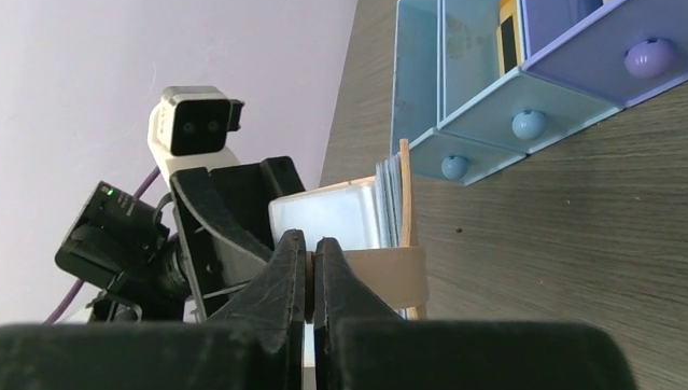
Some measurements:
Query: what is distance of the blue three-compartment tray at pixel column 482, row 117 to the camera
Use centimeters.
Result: Approximately 29.0 centimeters
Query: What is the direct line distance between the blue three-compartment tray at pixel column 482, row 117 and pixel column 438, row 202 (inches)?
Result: Approximately 6.0 inches
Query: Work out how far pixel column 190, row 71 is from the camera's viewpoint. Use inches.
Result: Approximately 30.0 inches
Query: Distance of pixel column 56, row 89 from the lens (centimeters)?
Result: Approximately 69.7 centimeters
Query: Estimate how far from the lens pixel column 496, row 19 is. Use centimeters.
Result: Approximately 35.2 centimeters
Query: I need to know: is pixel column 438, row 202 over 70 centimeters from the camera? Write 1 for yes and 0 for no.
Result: 0
